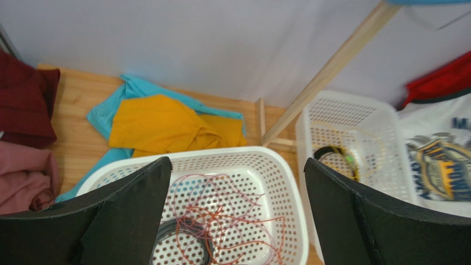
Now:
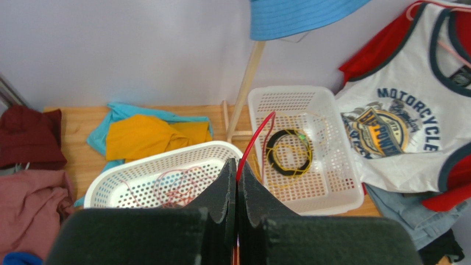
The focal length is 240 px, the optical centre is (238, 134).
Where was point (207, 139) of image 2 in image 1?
[241, 141]
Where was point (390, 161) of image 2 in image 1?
[458, 207]
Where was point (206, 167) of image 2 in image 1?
[236, 177]
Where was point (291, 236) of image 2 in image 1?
on the gripper
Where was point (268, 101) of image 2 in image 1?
[320, 108]
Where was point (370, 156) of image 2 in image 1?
[428, 197]
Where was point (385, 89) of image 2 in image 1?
[464, 119]
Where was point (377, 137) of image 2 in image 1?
[449, 175]
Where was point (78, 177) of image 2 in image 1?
[67, 162]
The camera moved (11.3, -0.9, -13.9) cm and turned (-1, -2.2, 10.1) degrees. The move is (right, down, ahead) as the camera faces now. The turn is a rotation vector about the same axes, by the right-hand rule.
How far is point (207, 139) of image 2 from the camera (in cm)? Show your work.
Same point in image 1: (241, 141)
Lens distortion: small
Corrected for the turn = (241, 141) rotated by (1, 2.2, -10.1) degrees = (251, 135)
Shift in x = 251 - 207 = 44 px
Pixels from centre = 251 - 238 = 13 px
Depth = (focal length * move right - pixels from centre * move ahead) / shift = (240 * 11.3 - 13 * (-13.9)) / 44 = (2712 - (-180.7)) / 44 = 2892.7 / 44 = 65.7 cm
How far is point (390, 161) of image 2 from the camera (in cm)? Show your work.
Same point in image 1: (458, 207)
Lens distortion: small
Corrected for the turn = (458, 207) rotated by (1, 2.2, -10.1) degrees = (484, 163)
Shift in x = 484 - 390 = 94 px
Pixels from centre = 484 - 238 = 246 px
Depth = (focal length * move right - pixels from centre * move ahead) / shift = (240 * 11.3 - 246 * (-13.9)) / 94 = (2712 - (-3419.4)) / 94 = 6131.4 / 94 = 65.2 cm
